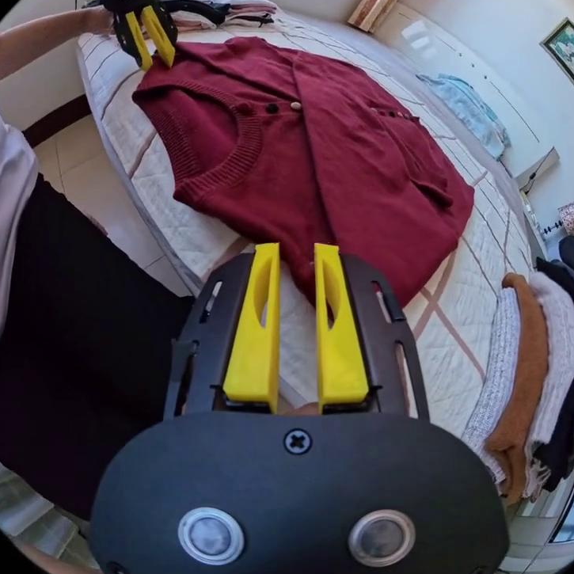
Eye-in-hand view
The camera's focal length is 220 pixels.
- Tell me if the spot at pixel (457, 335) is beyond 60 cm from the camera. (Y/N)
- N
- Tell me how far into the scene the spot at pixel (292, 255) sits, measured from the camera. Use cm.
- about 20.5 cm
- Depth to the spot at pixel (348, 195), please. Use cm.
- about 23.9 cm
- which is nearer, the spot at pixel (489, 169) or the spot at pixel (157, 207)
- the spot at pixel (157, 207)
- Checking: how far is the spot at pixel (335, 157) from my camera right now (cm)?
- about 25.4 cm
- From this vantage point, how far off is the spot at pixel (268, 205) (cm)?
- about 21.8 cm
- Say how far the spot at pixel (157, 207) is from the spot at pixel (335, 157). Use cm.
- about 24.3 cm
